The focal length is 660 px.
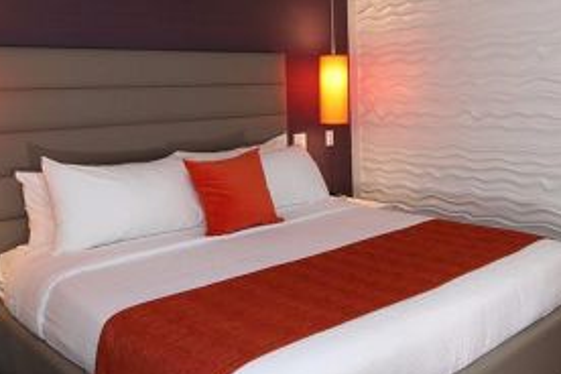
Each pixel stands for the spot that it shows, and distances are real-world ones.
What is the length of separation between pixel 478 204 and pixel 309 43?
165 centimetres

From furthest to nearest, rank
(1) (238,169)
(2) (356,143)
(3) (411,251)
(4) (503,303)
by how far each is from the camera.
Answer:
(2) (356,143) → (1) (238,169) → (3) (411,251) → (4) (503,303)

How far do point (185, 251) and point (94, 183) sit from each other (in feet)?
1.80

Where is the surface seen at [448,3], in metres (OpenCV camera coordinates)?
(1.10, -1.21, 4.28)

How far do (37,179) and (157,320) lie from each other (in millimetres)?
1379

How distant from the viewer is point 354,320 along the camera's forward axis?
206 centimetres

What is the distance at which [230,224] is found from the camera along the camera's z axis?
327 cm

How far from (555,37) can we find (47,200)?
291 centimetres

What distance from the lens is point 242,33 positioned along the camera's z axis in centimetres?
429

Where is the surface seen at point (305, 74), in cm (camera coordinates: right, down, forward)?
(19, -82, 476)

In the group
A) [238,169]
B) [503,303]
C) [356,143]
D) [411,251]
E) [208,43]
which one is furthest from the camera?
[356,143]

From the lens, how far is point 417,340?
2.02m

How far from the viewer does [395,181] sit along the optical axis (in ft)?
15.8

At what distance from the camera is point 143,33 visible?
377 centimetres

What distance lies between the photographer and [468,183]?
14.2 ft

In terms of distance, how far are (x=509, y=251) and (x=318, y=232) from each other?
3.02 feet

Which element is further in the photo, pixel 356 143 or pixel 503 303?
pixel 356 143

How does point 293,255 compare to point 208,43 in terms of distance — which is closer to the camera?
point 293,255

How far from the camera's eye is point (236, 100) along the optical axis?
13.5 ft

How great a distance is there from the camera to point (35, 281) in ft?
8.73

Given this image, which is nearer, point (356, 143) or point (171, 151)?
point (171, 151)

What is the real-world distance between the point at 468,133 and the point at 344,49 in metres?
1.23

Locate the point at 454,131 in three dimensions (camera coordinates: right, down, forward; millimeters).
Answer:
(1165, -375, 4369)
